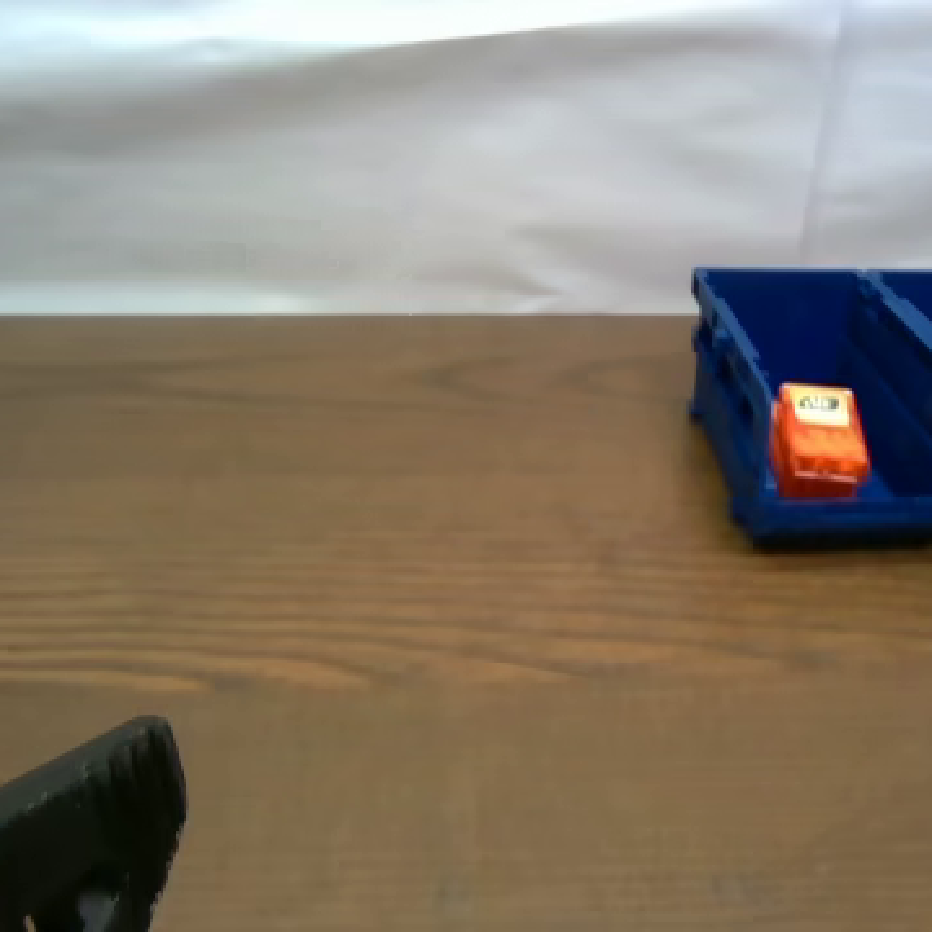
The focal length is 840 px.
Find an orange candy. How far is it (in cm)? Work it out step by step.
Pixel: (821, 454)
Edges: (772, 441), (863, 441)
Span in the image = 863 - 772 = 91 px
Actual span ≈ 4.1 cm
Distance from the camera = focal length × actual span / span in the image = 840 × 4.1 / 91 = 37.8 cm
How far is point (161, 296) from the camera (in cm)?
58.1
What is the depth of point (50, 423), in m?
0.464
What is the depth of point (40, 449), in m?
0.444
